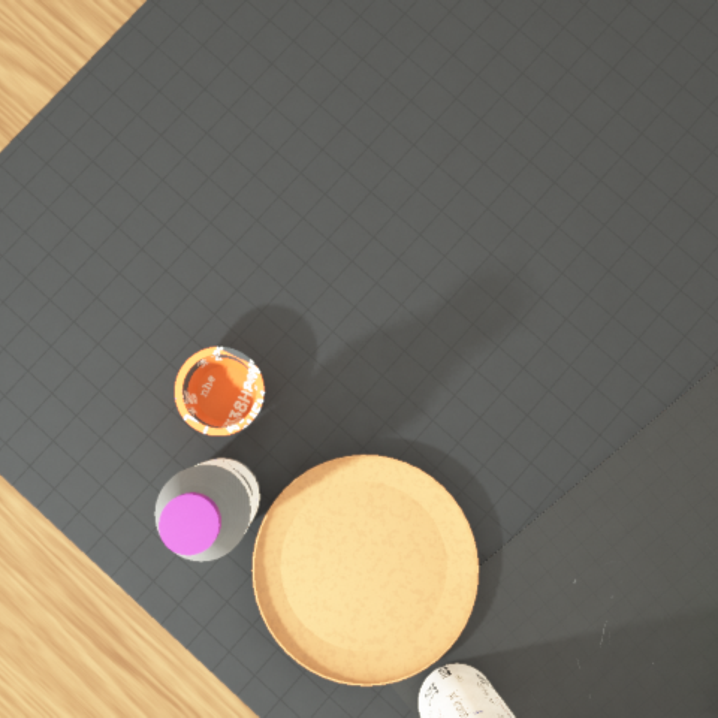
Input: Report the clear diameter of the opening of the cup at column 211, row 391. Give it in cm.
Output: 5 centimeters.
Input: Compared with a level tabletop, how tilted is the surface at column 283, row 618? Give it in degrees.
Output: 27°.
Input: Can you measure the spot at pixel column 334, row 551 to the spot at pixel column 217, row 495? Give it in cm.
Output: 16 centimeters.
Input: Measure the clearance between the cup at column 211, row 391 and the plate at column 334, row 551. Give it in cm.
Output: 5 centimeters.
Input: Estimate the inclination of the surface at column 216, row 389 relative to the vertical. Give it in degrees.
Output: 90°.
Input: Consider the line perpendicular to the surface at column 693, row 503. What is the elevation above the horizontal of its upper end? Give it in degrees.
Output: 90°.
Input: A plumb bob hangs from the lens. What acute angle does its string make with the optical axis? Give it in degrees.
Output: 7°.
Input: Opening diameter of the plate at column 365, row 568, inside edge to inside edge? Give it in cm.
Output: 15 centimeters.
